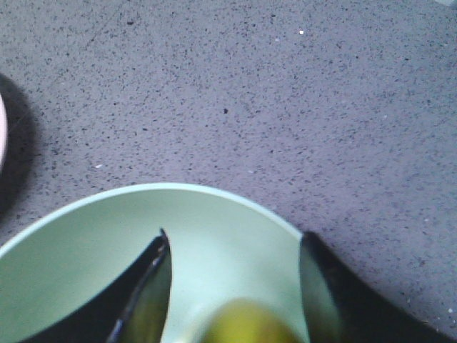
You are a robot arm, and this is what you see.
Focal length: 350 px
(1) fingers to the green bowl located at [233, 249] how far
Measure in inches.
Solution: 3.7 inches in a straight line.
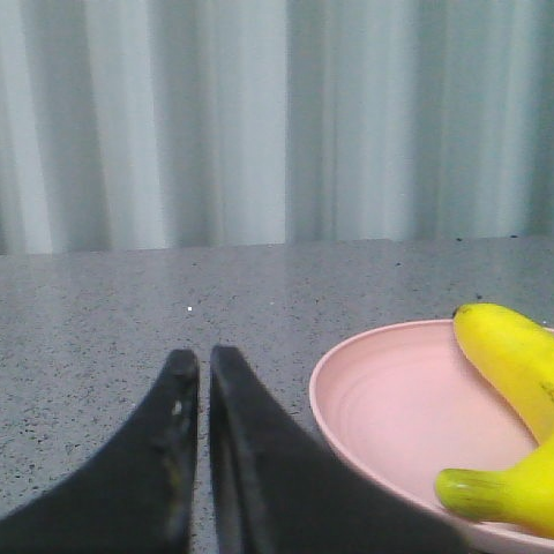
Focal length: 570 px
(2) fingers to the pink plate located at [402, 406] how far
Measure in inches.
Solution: 9.9 inches in a straight line.
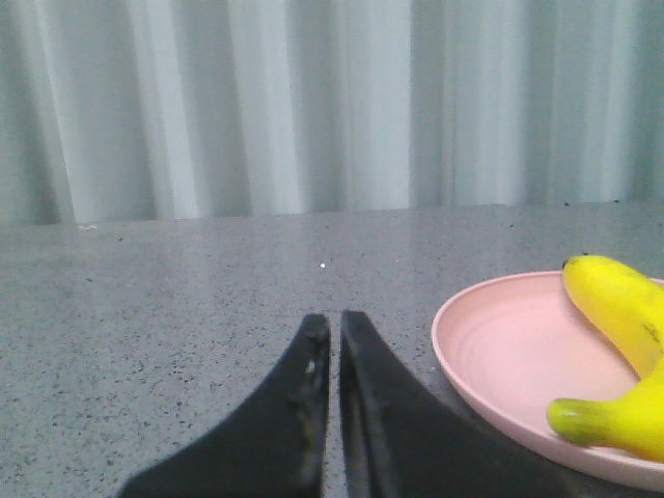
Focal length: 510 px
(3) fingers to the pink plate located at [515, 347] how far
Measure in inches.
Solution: 9.8 inches in a straight line.
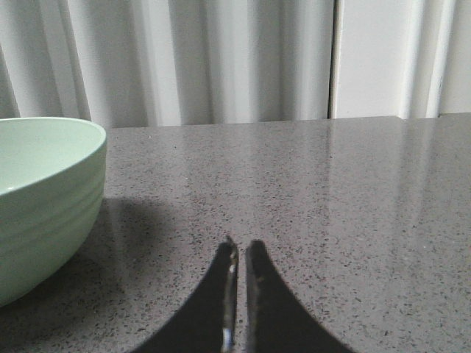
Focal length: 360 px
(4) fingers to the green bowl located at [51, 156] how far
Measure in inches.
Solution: 10.6 inches in a straight line.
